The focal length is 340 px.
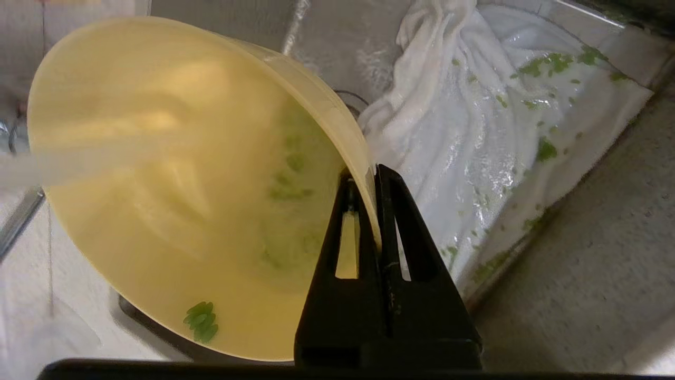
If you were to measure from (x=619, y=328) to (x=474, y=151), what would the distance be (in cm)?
21.3

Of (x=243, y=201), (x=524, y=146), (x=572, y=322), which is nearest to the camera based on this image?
(x=243, y=201)

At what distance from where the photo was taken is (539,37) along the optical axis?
1.108ft

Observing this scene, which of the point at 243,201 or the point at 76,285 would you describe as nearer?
the point at 243,201

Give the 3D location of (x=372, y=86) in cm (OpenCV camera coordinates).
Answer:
(3.9, -12.3, 39.9)

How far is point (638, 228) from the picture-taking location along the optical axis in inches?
9.92

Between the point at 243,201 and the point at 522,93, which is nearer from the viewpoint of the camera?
the point at 243,201

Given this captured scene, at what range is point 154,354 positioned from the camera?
389 mm

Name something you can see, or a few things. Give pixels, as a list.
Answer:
- yellow bowl [157,185]

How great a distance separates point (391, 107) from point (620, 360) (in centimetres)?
29.8

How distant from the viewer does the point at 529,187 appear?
0.377 m

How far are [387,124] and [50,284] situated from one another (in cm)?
43.5

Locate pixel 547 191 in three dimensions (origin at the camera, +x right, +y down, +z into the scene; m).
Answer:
(0.230, 0.001, 0.371)

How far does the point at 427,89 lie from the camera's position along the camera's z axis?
378 millimetres

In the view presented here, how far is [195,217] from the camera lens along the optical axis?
18.4cm

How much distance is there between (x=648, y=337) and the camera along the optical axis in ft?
0.671

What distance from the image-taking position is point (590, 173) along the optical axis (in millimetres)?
347

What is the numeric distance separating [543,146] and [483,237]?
0.406ft
